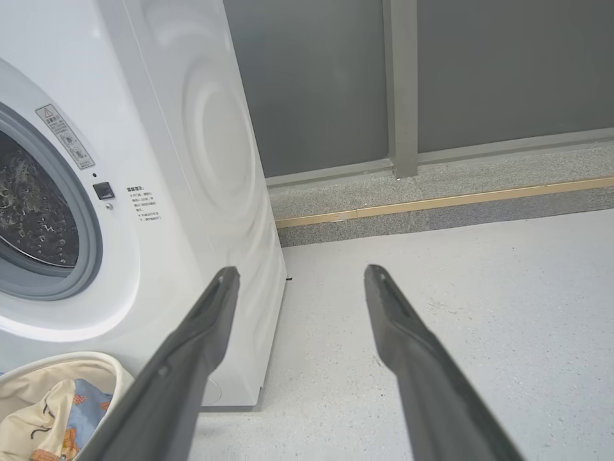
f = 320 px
[request] Compute the norm of the vector from the clothes at [54, 422] to the surface at [361, 180].
[reply] 45.2 inches
[request] Which one is less deep in the scene, the washing machine at [182, 160] or the surface at [453, 270]?
[reply] The washing machine at [182, 160]
[request] Depth to the floor at [535, 319], please.
[reply] 27.8 inches
[request] Who's farther from the camera here, the clothes at [54, 422] or the basket at [15, 388]?
[reply] The basket
[request] the camera and the surface at [570, 193] less than 30 inches apart?
[reply] No
